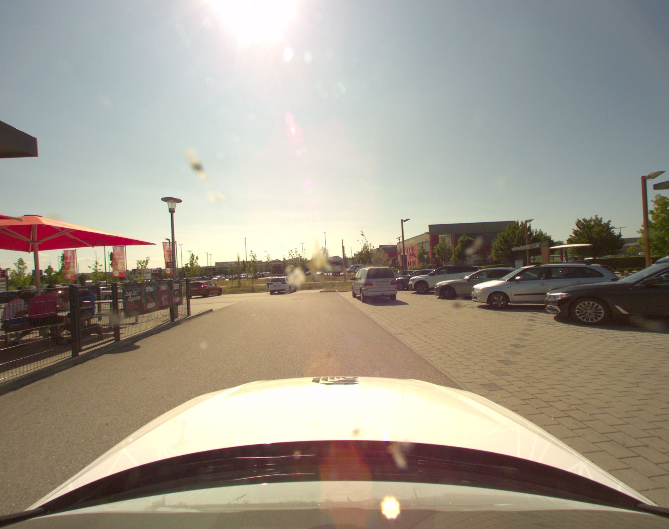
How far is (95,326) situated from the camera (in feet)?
20.7

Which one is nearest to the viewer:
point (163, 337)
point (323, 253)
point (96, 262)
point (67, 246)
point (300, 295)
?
point (163, 337)

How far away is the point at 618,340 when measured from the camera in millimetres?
5378

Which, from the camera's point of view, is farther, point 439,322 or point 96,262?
point 96,262

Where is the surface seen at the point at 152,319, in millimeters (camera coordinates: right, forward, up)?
(-6112, 9280, -1830)

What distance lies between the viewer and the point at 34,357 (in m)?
5.06

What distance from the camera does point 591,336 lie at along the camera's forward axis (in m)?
5.70

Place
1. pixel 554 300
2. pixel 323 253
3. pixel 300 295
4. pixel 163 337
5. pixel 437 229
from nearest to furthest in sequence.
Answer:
pixel 163 337, pixel 554 300, pixel 300 295, pixel 323 253, pixel 437 229

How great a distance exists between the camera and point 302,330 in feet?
24.4

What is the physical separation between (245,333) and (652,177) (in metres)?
21.4

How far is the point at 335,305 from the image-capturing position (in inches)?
508

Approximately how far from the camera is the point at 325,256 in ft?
202

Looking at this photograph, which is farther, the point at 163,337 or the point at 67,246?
the point at 67,246

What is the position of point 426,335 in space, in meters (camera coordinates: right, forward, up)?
(2.11, 6.47, -1.62)

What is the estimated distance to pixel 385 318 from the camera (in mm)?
9002

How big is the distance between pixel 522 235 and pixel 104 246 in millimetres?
37220

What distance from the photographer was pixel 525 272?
9.60m

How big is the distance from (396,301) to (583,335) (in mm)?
7954

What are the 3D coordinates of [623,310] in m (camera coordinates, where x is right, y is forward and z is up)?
(6.60, 6.47, -1.03)

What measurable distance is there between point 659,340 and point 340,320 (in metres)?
6.89

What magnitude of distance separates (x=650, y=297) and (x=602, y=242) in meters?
36.9

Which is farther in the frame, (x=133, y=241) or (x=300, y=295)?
(x=300, y=295)

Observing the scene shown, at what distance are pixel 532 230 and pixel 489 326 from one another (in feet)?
112
